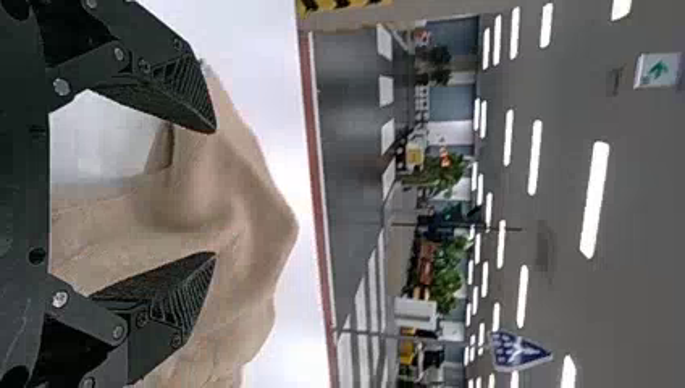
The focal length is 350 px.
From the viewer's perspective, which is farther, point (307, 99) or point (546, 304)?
point (546, 304)

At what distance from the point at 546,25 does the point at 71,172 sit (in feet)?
21.401

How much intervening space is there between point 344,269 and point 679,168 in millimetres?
3071

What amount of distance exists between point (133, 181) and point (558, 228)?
18.021 ft

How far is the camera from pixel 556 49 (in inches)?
194.70

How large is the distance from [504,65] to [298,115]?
943.9cm

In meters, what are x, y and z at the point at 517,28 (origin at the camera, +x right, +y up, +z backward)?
(3.667, 3.440, -7.265)

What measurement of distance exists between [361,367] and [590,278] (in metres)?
3.178

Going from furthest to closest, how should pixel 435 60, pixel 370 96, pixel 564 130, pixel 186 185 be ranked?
1. pixel 435 60
2. pixel 370 96
3. pixel 564 130
4. pixel 186 185

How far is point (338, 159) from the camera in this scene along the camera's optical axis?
3.838 meters

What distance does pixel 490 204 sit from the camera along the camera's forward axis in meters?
10.288

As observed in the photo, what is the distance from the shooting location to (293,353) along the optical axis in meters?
0.603

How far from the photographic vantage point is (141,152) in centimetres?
32.0

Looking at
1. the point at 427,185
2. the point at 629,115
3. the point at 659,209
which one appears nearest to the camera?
the point at 659,209

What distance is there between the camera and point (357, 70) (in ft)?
15.643

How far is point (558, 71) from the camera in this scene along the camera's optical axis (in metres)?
4.884

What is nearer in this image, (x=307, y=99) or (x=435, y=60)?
(x=307, y=99)

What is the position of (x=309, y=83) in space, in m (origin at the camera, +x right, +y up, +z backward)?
(-0.277, 0.912, -2.919)

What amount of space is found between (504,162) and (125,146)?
9051 millimetres

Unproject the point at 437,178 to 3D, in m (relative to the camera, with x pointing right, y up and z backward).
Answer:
(2.393, 0.352, -8.885)

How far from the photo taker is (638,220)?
2.904 meters

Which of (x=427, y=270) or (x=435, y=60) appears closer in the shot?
(x=427, y=270)

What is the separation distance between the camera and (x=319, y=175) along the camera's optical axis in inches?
125.26
